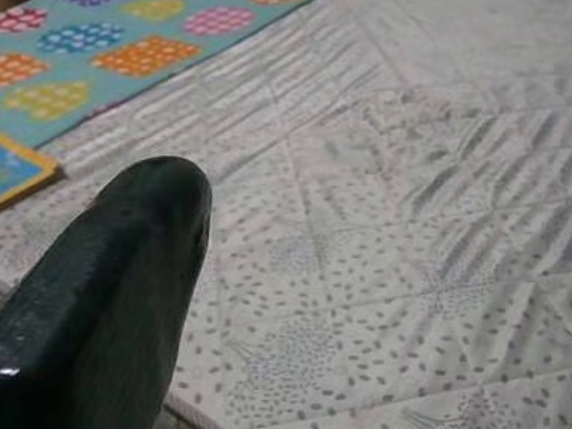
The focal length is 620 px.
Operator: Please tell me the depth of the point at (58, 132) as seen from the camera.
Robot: 0.850 meters.
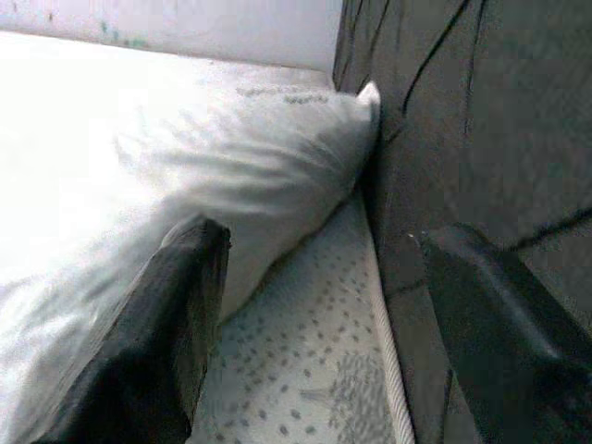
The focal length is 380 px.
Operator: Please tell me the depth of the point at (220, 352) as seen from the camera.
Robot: 0.368 meters.
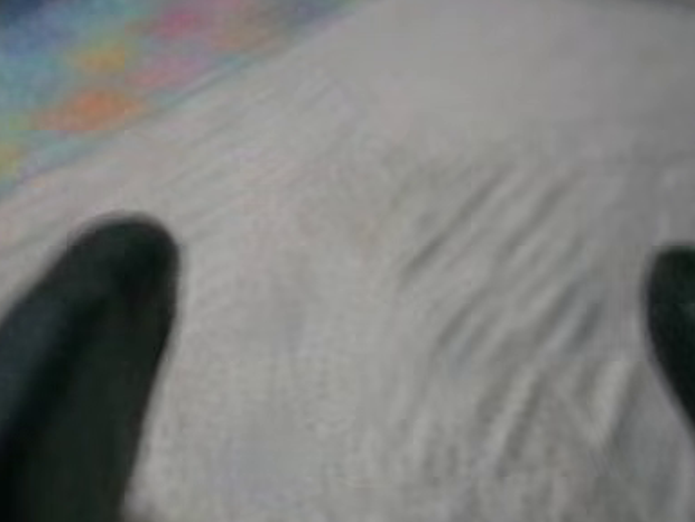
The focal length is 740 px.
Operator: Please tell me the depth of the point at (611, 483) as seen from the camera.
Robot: 0.524 meters.
